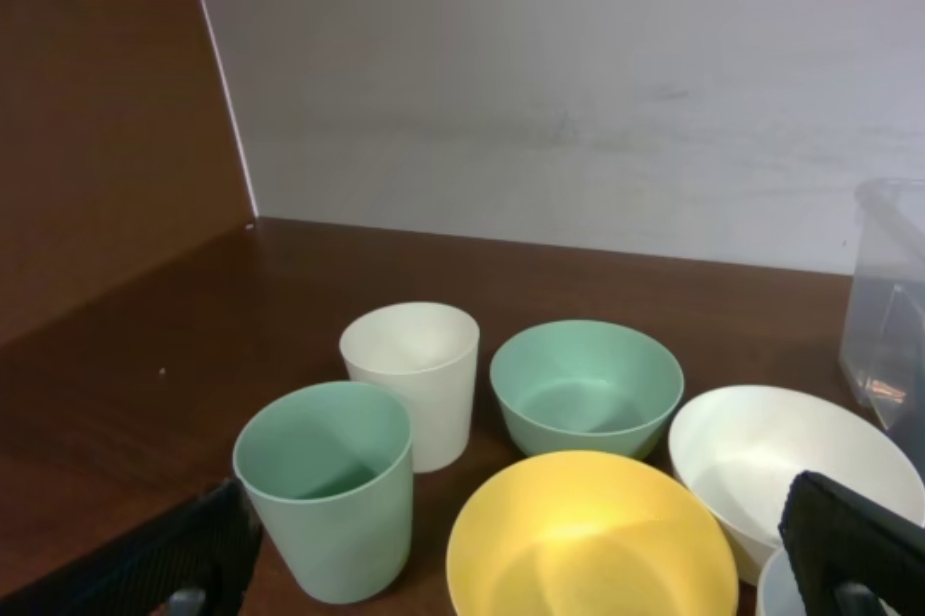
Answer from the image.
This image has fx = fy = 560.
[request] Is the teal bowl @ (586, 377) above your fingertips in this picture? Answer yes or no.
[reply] Yes
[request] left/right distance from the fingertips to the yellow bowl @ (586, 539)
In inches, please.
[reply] Right: 1.2in
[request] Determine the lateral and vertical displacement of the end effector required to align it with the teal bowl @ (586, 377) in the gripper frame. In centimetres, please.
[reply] Right: 4.4cm; down: 15.3cm
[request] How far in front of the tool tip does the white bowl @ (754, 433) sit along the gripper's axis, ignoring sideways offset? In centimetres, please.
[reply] Roughly 20.3cm
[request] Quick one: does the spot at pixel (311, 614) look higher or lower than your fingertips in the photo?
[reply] Lower
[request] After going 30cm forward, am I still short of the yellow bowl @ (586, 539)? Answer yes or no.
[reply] No
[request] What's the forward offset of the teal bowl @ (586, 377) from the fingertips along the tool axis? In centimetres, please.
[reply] Roughly 27.6cm
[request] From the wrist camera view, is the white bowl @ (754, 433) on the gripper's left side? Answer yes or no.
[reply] No
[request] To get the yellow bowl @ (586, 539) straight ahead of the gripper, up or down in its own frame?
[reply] Down
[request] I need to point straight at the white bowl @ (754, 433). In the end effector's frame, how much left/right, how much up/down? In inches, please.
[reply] Right: 5.5in; down: 5.8in
